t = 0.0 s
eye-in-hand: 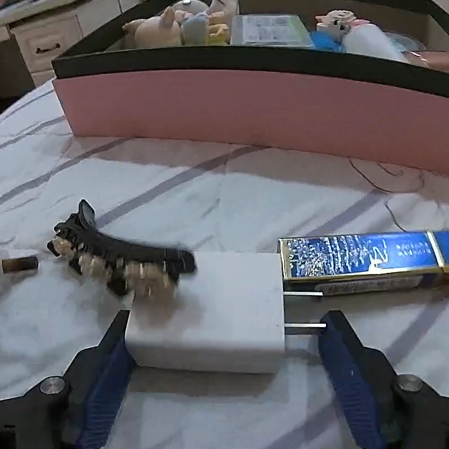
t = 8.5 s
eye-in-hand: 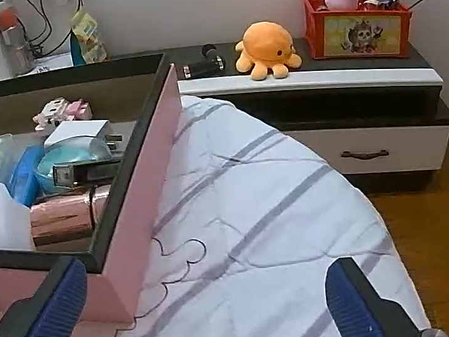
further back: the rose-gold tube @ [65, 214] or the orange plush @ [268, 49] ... The orange plush
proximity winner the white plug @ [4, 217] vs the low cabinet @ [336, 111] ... The white plug
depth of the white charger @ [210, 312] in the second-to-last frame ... 4.1 in
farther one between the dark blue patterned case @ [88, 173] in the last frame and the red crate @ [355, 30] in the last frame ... The red crate
